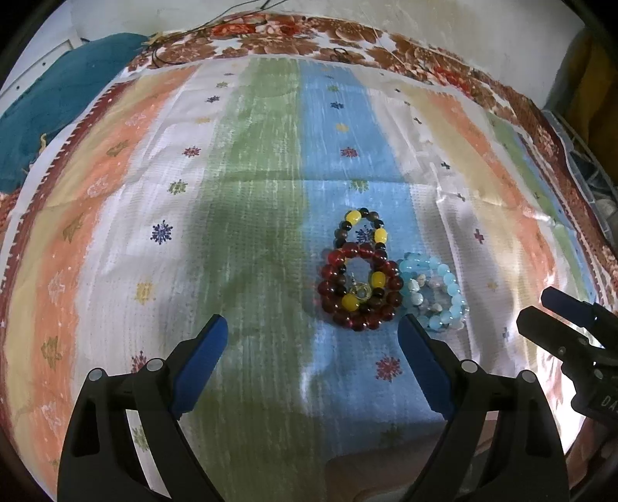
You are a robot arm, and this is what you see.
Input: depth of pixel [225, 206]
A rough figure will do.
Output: Somewhere near 20cm.
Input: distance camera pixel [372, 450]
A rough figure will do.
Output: About 13cm.
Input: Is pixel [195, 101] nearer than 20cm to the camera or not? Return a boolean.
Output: False
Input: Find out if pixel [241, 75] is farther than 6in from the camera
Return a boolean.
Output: True
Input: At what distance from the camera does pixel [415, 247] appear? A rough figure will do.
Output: Close to 21cm.
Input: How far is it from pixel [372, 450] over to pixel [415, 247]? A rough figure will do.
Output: Roughly 18cm in a straight line.
